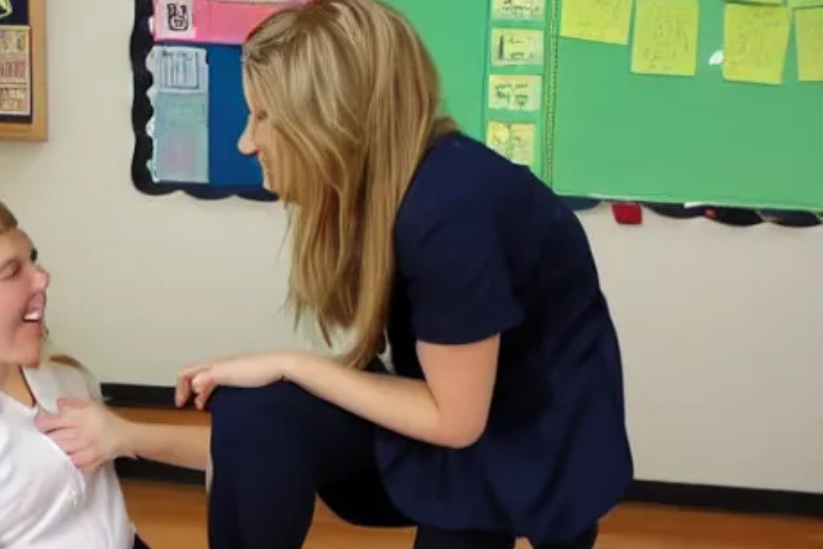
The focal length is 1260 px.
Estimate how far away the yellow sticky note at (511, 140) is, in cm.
237.7
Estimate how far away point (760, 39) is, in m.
2.28
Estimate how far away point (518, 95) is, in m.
2.36
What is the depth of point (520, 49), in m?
2.34
